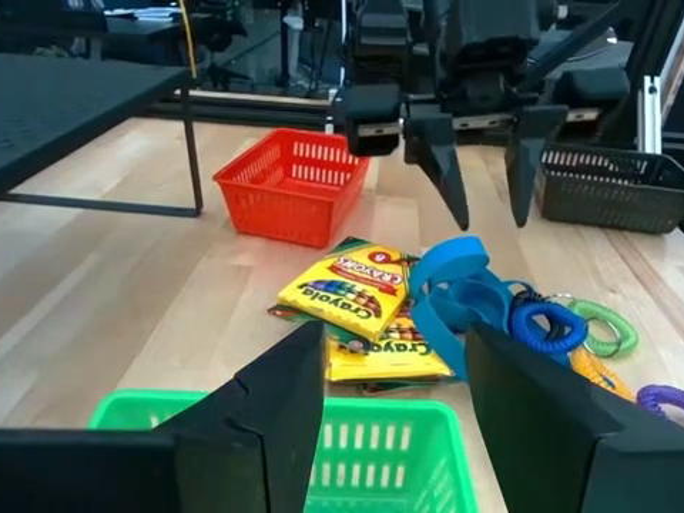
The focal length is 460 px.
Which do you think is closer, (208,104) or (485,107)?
(485,107)

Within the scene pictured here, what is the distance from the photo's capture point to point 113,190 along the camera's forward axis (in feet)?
1.54

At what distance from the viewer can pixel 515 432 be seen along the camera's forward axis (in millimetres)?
80

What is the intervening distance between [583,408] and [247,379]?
5.1 centimetres

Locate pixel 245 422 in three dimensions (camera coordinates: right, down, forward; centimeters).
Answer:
(-1.3, 2.2, 6.0)

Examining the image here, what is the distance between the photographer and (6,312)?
0.32m

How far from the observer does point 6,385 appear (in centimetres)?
26.7

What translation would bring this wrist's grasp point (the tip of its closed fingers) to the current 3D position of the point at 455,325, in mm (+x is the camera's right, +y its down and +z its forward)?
(53, 20, 155)

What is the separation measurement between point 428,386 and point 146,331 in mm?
188

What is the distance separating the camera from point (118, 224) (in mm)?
417

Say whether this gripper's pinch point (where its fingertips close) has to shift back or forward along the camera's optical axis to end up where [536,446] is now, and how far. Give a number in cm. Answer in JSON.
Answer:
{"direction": "back", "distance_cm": 3.6}

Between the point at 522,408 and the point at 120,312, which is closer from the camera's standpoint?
the point at 522,408

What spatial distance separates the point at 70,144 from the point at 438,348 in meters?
0.22

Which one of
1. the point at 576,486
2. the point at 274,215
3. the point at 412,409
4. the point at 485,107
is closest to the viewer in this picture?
the point at 576,486

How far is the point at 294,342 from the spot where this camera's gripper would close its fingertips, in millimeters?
28

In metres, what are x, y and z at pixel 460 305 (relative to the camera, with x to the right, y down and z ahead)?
(0.070, 0.029, 0.271)

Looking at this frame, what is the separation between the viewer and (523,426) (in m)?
0.08

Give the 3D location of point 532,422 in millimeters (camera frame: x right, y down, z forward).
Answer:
(31, 27, 74)

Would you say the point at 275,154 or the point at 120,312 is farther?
the point at 275,154

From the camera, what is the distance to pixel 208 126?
0.65 meters

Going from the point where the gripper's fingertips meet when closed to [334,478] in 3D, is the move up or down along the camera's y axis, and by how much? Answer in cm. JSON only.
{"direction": "down", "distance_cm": 7.9}

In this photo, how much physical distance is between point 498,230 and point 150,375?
0.33 metres

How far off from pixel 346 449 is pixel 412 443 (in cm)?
2.8

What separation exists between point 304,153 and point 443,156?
238 millimetres

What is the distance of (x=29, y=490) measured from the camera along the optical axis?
3.7cm

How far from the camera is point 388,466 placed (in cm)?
20.2

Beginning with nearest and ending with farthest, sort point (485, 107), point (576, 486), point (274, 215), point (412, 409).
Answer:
point (576, 486) → point (412, 409) → point (485, 107) → point (274, 215)
